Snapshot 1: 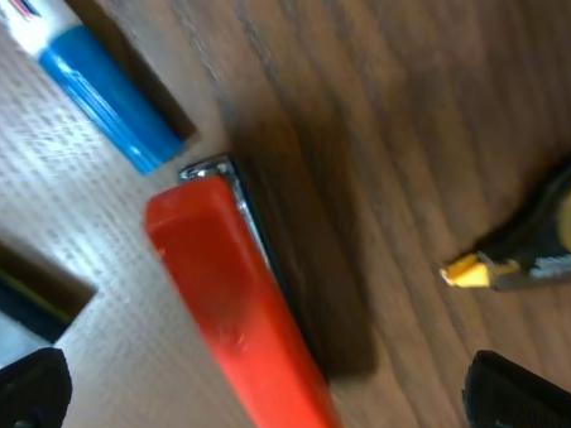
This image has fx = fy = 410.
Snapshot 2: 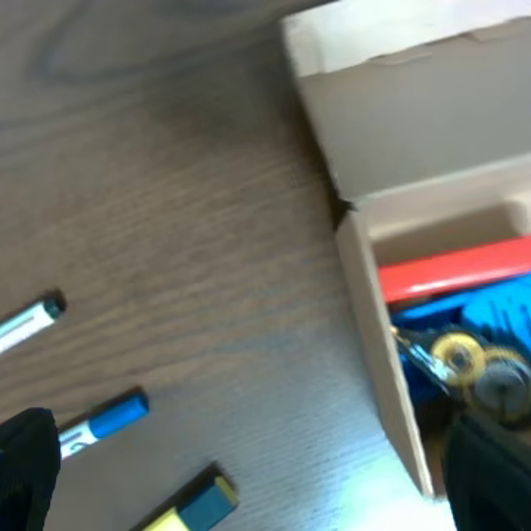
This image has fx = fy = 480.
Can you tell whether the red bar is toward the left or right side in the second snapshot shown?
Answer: right
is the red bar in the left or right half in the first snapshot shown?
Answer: left
